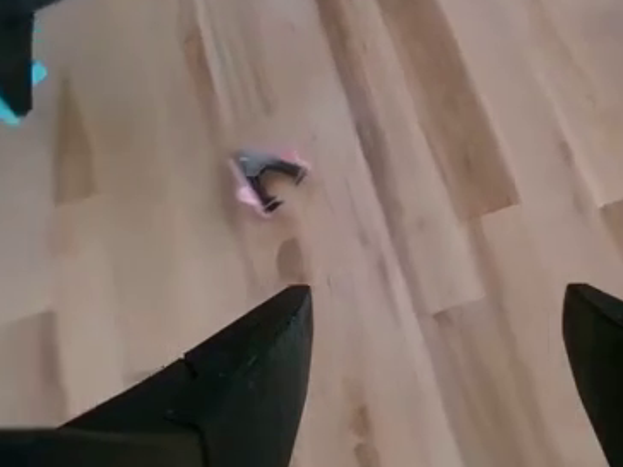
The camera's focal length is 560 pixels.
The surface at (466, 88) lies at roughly 0.370 meters from the camera.
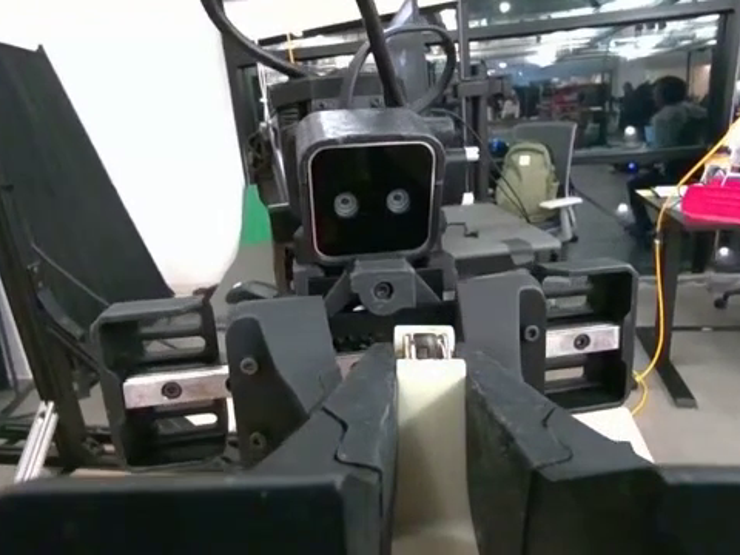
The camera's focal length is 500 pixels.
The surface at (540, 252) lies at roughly 1.074 meters from the camera.
